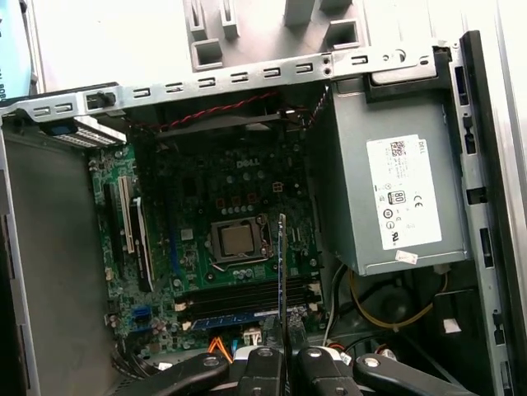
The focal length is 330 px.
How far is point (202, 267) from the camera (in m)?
0.37
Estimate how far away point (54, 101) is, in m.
0.22
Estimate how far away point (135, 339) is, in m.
0.36
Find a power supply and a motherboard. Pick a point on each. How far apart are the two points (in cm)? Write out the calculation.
Power supply: at (394, 189), depth ≈ 23.0 cm
Motherboard: at (193, 273), depth ≈ 37.2 cm
Gap across the image ≈ 19.5 cm
Depth gap = 37.2 - 23.0 = 14.2 cm
Total distance = √(gap across the image² + depth gap²) = √(19.5² + 14.2²) = 24.1 cm
